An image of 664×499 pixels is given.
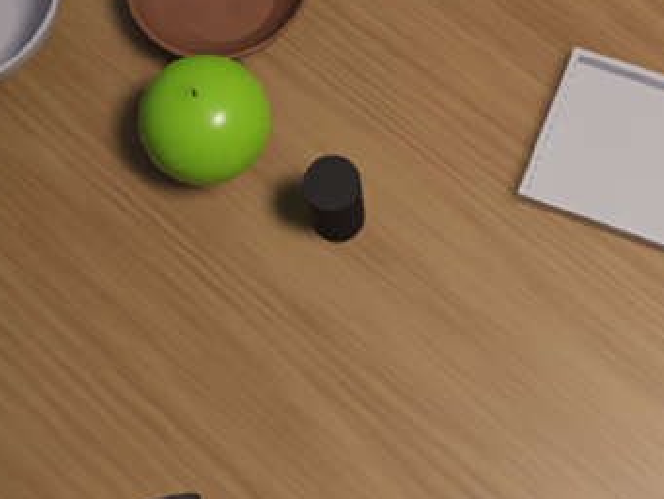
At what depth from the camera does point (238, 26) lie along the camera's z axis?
0.873 m

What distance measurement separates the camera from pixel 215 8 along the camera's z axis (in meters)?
0.878

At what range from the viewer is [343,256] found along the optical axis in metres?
0.826

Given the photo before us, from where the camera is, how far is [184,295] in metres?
0.825

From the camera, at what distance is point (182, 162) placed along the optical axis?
0.795 m

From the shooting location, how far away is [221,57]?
81.2 centimetres

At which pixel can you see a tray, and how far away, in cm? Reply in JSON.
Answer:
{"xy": [635, 154], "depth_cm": 83.1}
